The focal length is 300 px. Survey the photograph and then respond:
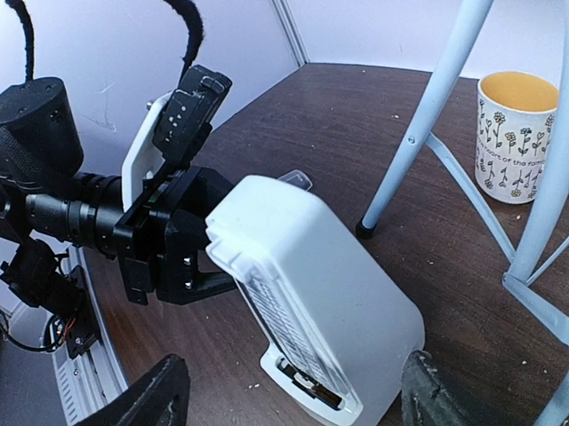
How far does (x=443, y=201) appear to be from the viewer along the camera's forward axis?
30.4cm

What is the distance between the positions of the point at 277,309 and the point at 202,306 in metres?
0.25

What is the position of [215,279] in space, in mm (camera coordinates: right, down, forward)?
(-48, 44, 189)

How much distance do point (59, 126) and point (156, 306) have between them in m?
0.27

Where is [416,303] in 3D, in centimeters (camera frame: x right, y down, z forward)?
(11.3, 8.3, 24.4)

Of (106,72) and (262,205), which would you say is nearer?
(262,205)

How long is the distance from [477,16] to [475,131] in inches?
12.56

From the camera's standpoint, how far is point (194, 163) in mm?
560

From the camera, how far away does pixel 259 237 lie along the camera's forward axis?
88mm

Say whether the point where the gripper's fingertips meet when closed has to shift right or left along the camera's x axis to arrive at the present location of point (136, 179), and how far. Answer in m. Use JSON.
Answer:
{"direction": "left", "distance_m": 0.093}

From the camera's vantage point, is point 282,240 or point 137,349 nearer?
point 282,240

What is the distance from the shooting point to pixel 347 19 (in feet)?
1.89

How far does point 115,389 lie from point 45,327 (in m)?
0.26

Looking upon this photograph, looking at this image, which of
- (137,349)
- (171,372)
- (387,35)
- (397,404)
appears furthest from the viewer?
(387,35)

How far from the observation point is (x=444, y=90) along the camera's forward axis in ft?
0.44

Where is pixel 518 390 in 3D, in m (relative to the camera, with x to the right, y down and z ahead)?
(0.178, 0.139, 0.157)

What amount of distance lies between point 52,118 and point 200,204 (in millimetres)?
118

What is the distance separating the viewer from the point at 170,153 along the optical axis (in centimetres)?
15.7

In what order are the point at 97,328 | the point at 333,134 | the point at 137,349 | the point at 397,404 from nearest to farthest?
the point at 397,404
the point at 137,349
the point at 97,328
the point at 333,134

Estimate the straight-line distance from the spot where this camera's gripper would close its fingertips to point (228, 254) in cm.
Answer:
4.6

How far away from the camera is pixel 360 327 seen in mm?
119

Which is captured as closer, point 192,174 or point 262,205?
point 262,205

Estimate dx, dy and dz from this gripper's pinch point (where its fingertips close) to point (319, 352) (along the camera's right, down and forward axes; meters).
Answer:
(0.011, 0.004, 0.022)

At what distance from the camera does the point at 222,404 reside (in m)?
0.24

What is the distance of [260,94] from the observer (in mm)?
682

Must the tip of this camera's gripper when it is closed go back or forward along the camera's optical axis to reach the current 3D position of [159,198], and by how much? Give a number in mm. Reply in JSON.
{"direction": "forward", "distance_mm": 83}

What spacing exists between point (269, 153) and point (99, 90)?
1.234 ft
